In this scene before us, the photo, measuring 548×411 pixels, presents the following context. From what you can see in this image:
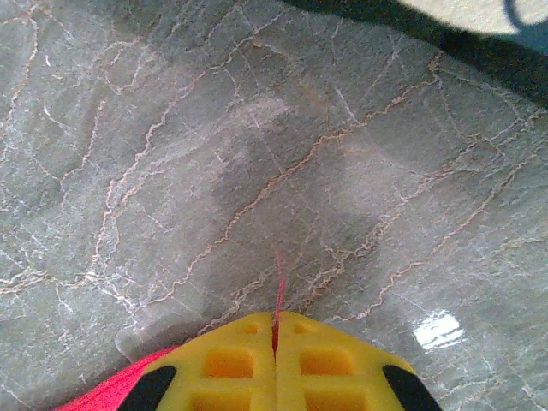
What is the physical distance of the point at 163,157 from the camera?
0.324 ft

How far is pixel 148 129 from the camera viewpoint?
3.85 inches

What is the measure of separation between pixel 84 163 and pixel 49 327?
0.056m

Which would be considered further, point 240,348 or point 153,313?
point 153,313

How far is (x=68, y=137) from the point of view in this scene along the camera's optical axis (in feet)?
0.325

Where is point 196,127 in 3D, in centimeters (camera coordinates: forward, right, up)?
(9.7, -2.4, 2.2)

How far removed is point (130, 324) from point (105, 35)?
0.088m

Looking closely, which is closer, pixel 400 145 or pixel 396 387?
pixel 396 387

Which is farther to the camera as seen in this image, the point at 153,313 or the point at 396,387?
the point at 153,313

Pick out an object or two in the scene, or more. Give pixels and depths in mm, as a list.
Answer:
- red t-shirt (110, 393): 109 mm

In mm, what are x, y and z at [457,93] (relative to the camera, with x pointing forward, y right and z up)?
(92, 50, 30)

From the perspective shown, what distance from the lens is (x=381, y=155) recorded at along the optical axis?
9.6cm

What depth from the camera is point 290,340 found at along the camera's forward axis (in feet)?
0.242

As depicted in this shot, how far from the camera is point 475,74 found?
0.091 meters

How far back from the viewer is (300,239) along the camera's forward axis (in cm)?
10.1

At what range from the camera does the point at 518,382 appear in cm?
10.5

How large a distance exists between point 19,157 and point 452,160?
0.129 m

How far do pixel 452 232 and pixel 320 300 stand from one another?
0.044 m
